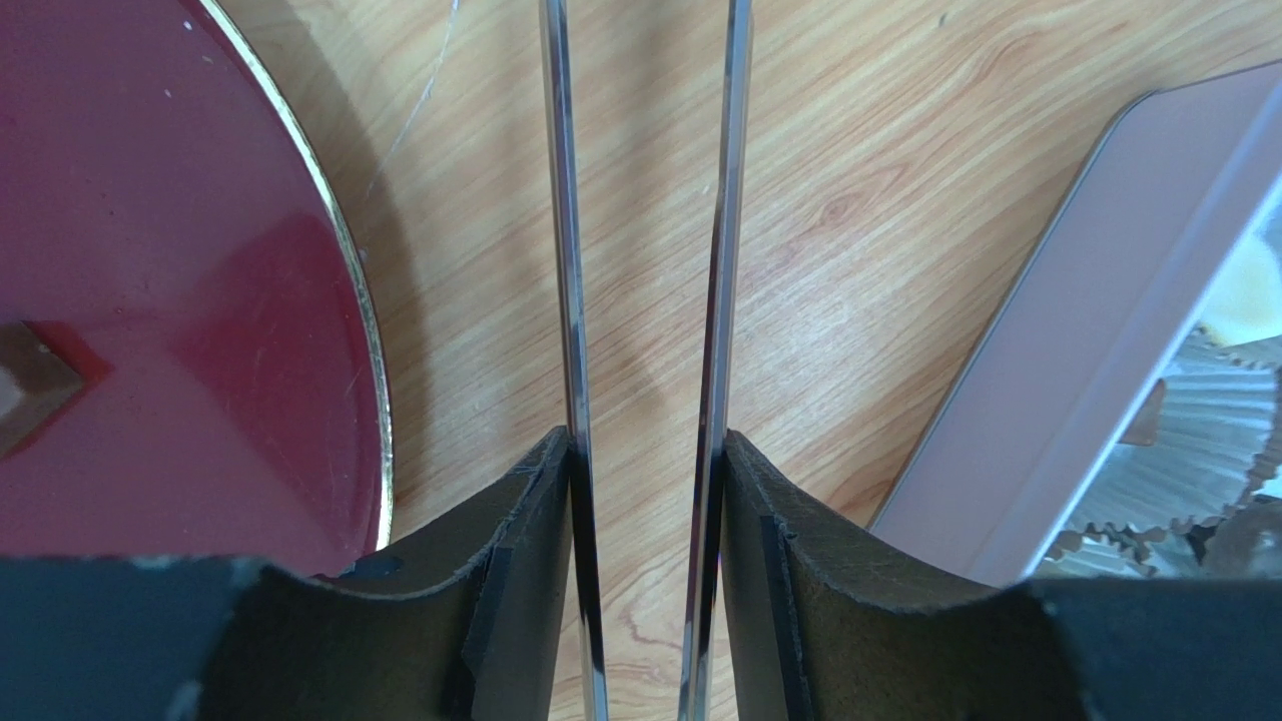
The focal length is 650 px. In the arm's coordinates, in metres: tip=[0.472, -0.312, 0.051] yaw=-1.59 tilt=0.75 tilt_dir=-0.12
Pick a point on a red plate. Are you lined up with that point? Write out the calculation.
Red plate: pixel (184, 283)
Going straight down, the gripper lands at: (636, 419)
Error right in the picture ~ -0.114 m
Error up in the picture ~ 0.037 m
Picture right, in the arm's axes = (cos(yaw), sin(yaw)) = (cos(-1.59), sin(-1.59)) = (-0.019, -1.000)
Picture up, in the arm's axes = (-sin(yaw), cos(yaw)) = (1.000, -0.019)
Move = error right * picture right + error up * picture up = -0.114 * (-0.019, -1.000) + 0.037 * (1.000, -0.019) = (0.039, 0.113) m
New position = tip + move = (0.472, -0.312) + (0.039, 0.113) = (0.511, -0.199) m
Length of the move = sqrt(0.039**2 + 0.113**2) = 0.120 m
Lined up (within 0.02 m)? 0.120 >= 0.02, so no
